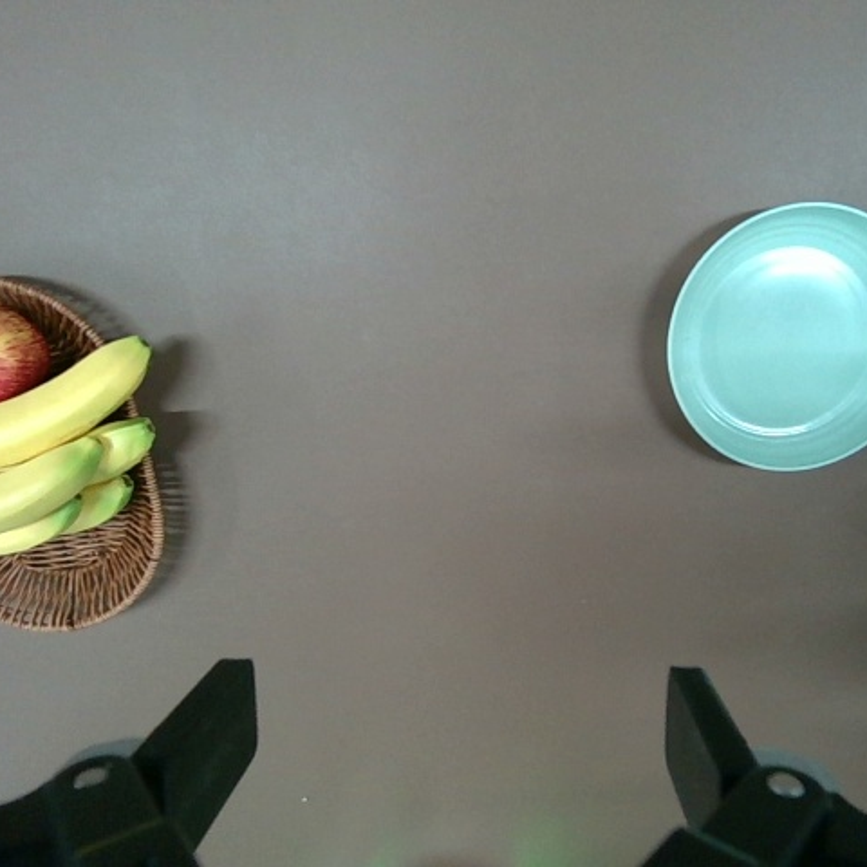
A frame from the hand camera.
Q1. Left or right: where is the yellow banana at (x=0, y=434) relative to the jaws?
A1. Left, judging by the image.

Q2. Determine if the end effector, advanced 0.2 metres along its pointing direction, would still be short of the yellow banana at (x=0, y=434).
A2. Yep

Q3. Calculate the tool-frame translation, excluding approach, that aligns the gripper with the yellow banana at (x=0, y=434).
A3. Move 0.322 metres to the left and 0.041 metres up.

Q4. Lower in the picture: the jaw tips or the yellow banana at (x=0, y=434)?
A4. In the picture, the jaw tips appear lower than the yellow banana at (x=0, y=434).

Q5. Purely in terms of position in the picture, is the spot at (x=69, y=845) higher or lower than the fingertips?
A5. In the picture, the spot at (x=69, y=845) appears lower than the fingertips.

